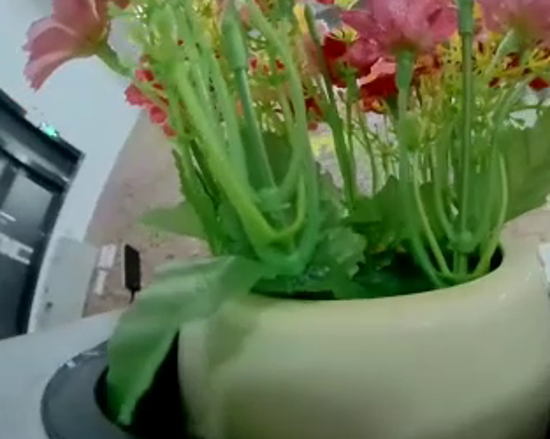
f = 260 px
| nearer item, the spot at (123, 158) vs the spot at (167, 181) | The spot at (167, 181) |
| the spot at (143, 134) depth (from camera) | 4.47 metres |
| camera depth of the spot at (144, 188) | 3.59 metres |
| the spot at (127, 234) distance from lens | 3.40 metres |
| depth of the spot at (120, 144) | 4.80 metres |
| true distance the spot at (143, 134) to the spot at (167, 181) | 1.78 metres |
